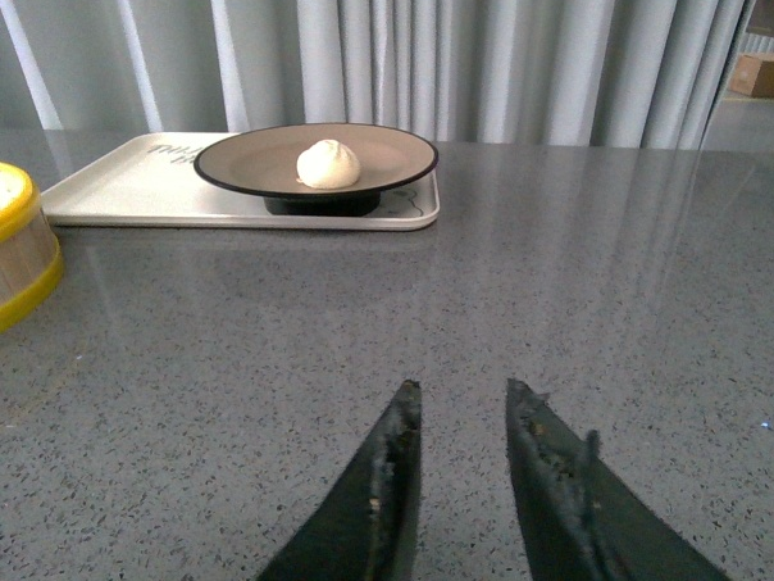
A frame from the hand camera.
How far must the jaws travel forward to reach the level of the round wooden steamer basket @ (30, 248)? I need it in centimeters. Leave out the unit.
23.4
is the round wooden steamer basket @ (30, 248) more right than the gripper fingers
No.
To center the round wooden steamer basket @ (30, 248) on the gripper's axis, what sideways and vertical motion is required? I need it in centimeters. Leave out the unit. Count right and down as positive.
[-27.0, 8.5]
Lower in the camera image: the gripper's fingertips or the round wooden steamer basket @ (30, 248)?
The gripper's fingertips.
